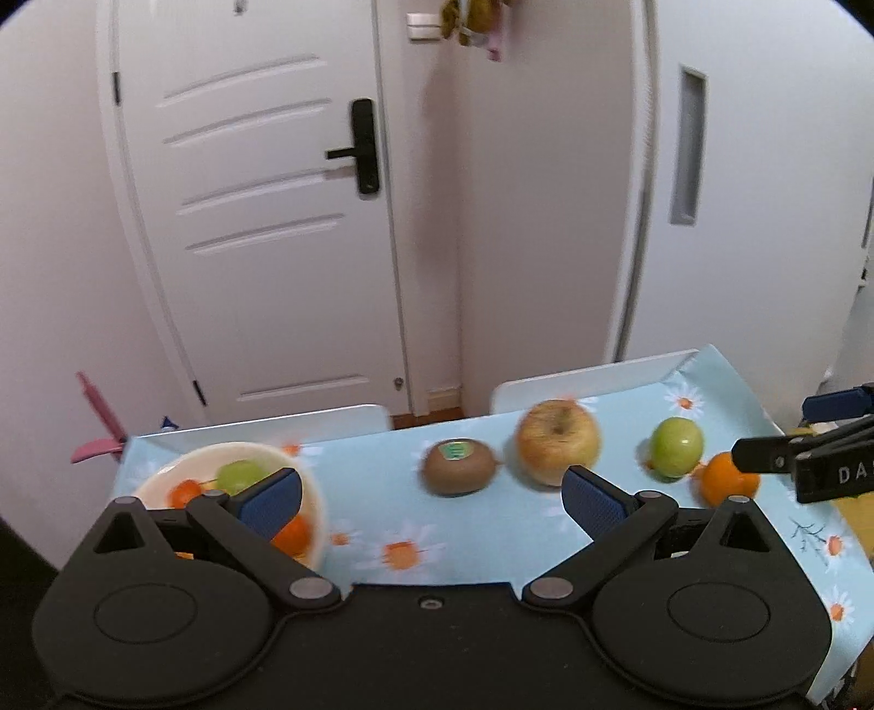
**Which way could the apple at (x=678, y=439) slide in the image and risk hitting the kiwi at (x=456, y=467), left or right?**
Left.

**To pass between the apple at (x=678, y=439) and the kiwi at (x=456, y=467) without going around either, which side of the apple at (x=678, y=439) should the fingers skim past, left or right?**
Left.

